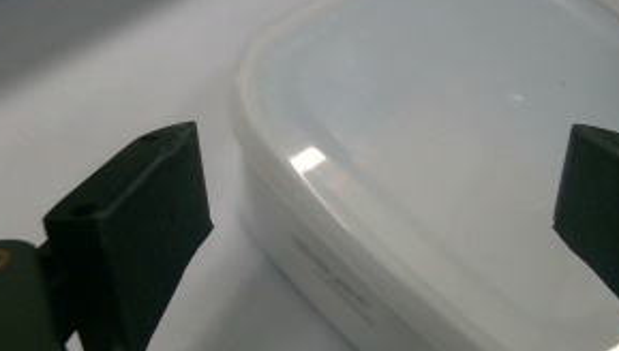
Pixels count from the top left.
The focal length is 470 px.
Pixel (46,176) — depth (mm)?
That's 156 mm.
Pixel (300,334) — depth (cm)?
Approximately 14.2 cm.
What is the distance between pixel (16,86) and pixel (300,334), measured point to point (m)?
About 0.132 m apart.
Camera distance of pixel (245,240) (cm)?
Somewhere near 15.5 cm.
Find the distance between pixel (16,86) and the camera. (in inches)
6.8 in.
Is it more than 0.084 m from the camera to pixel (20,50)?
Yes.
